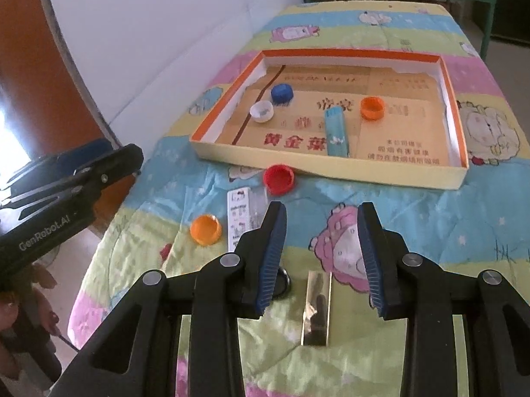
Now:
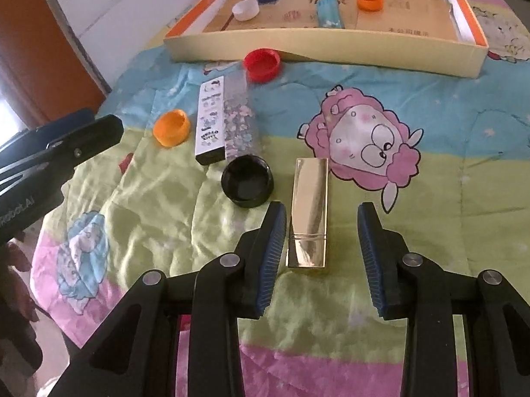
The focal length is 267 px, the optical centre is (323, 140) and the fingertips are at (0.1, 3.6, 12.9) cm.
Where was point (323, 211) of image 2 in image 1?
[327, 303]
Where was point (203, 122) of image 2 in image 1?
[233, 231]
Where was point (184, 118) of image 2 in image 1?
[216, 222]
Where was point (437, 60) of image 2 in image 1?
[425, 180]
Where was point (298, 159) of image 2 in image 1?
[310, 270]
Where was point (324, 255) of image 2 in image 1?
[327, 333]
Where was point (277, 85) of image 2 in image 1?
[292, 199]
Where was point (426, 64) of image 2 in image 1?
[415, 182]
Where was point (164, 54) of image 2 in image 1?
[188, 148]
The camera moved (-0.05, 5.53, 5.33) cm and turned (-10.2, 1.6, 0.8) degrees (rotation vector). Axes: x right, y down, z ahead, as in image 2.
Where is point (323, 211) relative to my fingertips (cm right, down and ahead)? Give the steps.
Same point in image 1: (327, 303)
Lens distortion: too large to triangulate
Estimated depth: about 12.5 cm
Right of the camera = (x - centre x) * depth / focal length = (323 - 323) * 12.5 / 267 = 0.0 cm
Down from the camera = (y - centre y) * depth / focal length = (211 - 140) * 12.5 / 267 = 3.3 cm
Offset = (right, down, depth) - fingertips = (0.0, 3.3, 12.5) - (0.1, 3.6, 12.9) = (-0.1, -0.3, -0.4) cm
Between the fingers? yes
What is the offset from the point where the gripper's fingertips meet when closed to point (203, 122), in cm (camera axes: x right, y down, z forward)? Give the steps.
Same point in image 1: (233, 231)
Lens distortion: too large to triangulate
Estimated depth: about 17.6 cm
Right of the camera: about -8.6 cm
Down from the camera: about -1.2 cm
Offset = (right, down, depth) - fingertips = (-8.6, -1.2, 17.6) - (0.1, 3.6, 12.9) = (-8.7, -4.8, 4.7) cm
Between the fingers? no
